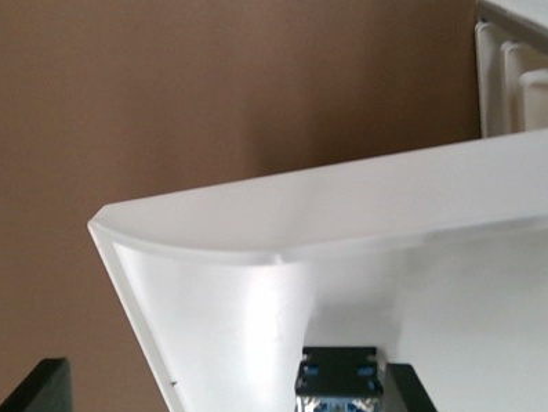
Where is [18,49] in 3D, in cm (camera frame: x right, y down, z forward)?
(-19.6, -12.0, 39.9)

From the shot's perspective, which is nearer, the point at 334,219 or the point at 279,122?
the point at 334,219

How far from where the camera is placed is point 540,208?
13.8 cm

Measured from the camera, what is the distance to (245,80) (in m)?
0.395

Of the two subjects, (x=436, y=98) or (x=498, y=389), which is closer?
(x=498, y=389)

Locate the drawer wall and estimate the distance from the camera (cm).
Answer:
(238, 317), 23.8 cm

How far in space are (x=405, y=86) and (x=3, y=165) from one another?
1.096 feet

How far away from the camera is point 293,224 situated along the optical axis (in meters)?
0.160

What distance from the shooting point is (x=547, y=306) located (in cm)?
21.6

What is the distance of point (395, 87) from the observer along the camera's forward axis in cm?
38.7

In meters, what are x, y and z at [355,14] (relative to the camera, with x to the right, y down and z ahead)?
(0.057, -0.134, 0.367)

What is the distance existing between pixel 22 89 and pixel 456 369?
36.8 cm

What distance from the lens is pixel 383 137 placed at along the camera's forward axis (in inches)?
15.93

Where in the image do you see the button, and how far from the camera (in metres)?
[340, 405], 0.218 metres

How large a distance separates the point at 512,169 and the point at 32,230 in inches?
16.73

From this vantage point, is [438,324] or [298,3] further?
[298,3]

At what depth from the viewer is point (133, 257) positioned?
0.228m

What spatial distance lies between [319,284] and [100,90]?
26.8 centimetres

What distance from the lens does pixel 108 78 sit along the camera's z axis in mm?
403
